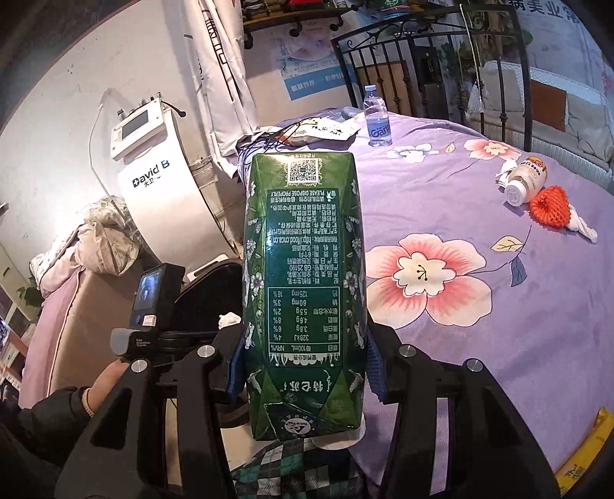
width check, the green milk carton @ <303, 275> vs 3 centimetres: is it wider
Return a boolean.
true
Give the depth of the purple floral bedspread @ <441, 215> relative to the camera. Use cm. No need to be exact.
31 centimetres
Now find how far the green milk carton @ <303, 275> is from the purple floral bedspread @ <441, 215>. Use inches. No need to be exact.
12 inches
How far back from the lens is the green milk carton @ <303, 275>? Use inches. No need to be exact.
3 inches
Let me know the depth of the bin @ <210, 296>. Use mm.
463 millimetres
